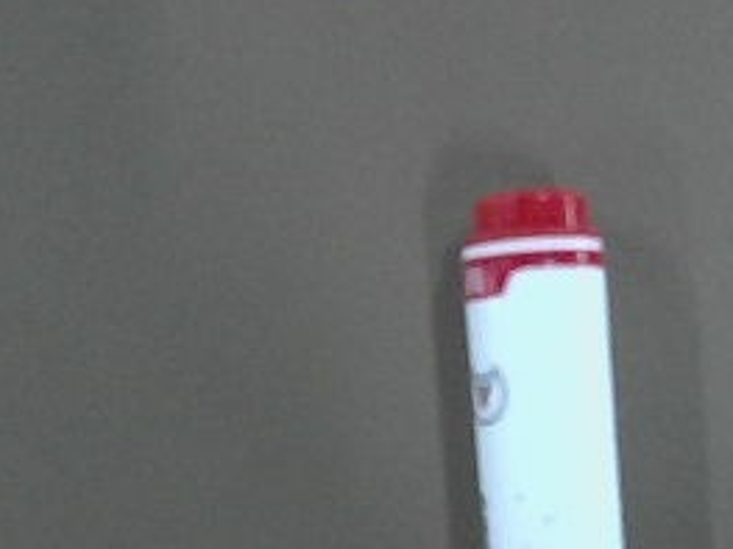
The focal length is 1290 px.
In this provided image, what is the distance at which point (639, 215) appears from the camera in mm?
149

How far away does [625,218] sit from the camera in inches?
5.86

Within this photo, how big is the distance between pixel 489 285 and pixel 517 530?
0.025m

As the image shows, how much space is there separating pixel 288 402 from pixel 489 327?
0.030 meters

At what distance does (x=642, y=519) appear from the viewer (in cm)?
14.6

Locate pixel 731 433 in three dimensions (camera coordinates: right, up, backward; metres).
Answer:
(0.042, -0.018, -0.146)

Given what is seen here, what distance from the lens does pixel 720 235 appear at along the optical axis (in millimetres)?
147

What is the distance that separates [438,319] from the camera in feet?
0.493

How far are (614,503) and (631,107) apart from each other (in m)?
0.047

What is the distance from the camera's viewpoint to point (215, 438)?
15.2 centimetres

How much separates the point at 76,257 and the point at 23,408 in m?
0.019

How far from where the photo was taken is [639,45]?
15.0 cm

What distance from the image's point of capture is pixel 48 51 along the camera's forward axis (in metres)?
0.158

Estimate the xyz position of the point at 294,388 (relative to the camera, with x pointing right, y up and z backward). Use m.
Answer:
(-0.008, -0.013, -0.152)

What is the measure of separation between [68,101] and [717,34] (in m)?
0.076

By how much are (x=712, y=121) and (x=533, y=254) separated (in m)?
0.032

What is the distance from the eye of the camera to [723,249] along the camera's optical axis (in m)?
0.147

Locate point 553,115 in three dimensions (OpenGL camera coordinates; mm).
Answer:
(22, 18, -151)
